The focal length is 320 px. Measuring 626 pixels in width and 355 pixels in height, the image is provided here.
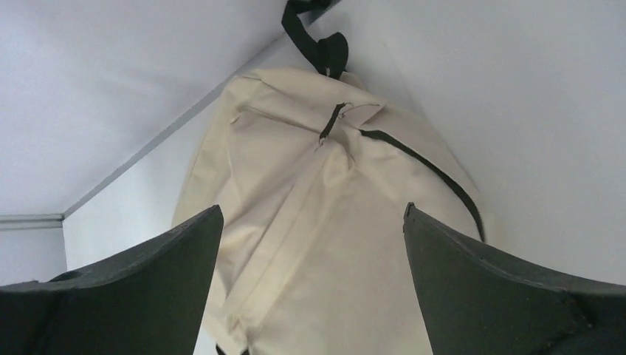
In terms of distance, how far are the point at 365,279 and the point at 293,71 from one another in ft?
0.829

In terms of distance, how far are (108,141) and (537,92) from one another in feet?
2.171

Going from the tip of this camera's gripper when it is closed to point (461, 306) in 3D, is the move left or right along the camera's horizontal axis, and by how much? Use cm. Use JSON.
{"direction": "right", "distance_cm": 4.4}

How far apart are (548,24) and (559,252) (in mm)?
215

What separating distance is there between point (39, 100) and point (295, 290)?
1.476 ft

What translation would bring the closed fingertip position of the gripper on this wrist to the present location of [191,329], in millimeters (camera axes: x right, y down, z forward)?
(-42, 37, -37)

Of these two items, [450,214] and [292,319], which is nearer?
[450,214]

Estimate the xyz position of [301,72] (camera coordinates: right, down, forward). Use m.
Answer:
(-0.017, -0.126, 0.384)

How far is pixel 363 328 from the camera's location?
0.281 m

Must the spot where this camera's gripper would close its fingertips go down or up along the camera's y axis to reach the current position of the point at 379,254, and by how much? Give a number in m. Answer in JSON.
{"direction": "down", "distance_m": 0.054}

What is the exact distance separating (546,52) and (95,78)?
0.547 metres

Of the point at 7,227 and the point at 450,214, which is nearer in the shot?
the point at 450,214

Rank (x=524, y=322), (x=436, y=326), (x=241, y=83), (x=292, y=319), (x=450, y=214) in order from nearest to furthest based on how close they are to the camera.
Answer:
(x=524, y=322) → (x=436, y=326) → (x=450, y=214) → (x=292, y=319) → (x=241, y=83)

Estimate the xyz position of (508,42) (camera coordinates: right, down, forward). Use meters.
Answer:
(0.194, -0.136, 0.318)

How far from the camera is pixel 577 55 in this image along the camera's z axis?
0.947ft

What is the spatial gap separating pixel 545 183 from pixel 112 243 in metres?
0.764

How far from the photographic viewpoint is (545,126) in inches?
11.67

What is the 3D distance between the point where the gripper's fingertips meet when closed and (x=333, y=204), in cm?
18.3

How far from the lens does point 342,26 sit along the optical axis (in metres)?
0.422

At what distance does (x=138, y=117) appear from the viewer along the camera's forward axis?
547mm

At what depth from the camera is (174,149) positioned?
0.588 meters

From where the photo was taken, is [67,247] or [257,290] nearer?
[257,290]

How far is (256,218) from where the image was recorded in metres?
0.333

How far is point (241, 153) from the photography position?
0.367 m

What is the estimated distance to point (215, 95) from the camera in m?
0.540

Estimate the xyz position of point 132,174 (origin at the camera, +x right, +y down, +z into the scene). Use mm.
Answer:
(-381, -6, 657)

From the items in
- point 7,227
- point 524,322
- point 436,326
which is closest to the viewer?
point 524,322
